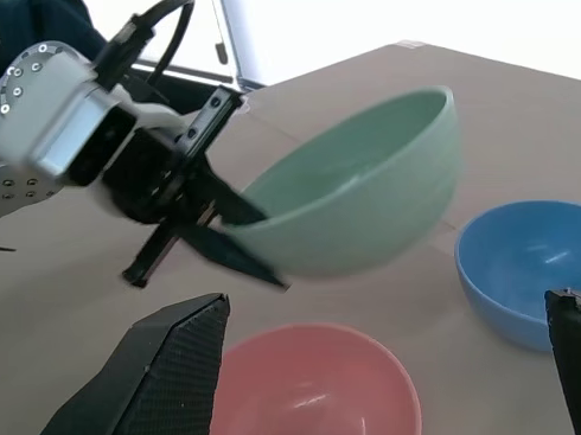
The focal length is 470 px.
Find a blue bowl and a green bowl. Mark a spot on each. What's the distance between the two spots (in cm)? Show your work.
Blue bowl: at (528, 249), depth ≈ 36.5 cm
Green bowl: at (348, 202), depth ≈ 19.6 cm
Offset in the image plane ≈ 14.4 cm
Depth offset = 36.5 − 19.6 = 16.9 cm
Total distance = √(offset in the image plane² + depth offset²) = √(14.4² + 16.9²) = 22.2 cm
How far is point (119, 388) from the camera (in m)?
0.063
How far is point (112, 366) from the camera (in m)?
0.067
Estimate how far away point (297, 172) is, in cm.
32.2
